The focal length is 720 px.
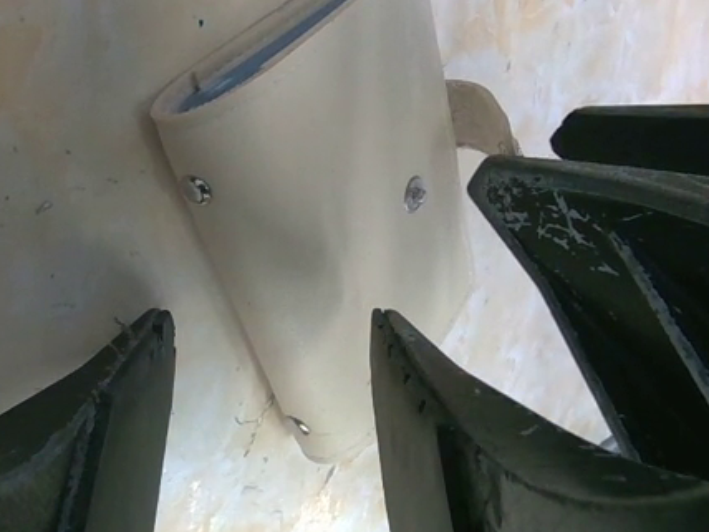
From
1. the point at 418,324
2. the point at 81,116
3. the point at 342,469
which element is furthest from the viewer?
the point at 342,469

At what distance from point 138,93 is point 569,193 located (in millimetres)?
85

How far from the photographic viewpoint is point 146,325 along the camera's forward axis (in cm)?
12.6

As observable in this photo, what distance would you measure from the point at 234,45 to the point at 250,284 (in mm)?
50

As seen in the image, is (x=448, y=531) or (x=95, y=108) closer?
(x=448, y=531)

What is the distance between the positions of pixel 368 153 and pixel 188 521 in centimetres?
9.8

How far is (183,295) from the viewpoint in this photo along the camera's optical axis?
0.15 m

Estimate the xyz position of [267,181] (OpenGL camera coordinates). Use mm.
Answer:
(-17, 16, -137)

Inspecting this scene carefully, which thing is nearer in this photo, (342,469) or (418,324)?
(418,324)

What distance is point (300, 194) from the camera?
0.472 ft

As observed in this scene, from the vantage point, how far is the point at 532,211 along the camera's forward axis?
15.3 centimetres

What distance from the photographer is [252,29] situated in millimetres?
149

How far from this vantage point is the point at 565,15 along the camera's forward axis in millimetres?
256

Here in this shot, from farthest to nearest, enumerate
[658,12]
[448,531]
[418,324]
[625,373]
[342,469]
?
1. [658,12]
2. [342,469]
3. [418,324]
4. [625,373]
5. [448,531]

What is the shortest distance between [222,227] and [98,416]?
59 mm

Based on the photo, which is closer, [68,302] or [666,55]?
[68,302]

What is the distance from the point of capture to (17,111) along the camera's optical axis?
0.373 feet

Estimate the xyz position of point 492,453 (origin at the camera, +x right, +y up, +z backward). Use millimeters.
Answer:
(14, -20, -78)

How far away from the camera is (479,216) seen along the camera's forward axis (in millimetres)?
243

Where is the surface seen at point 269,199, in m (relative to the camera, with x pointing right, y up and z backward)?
(-0.017, 0.013, -0.139)

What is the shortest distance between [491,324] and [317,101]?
0.15 meters

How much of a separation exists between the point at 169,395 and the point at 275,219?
4.0 centimetres

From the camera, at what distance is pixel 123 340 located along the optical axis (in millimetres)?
120
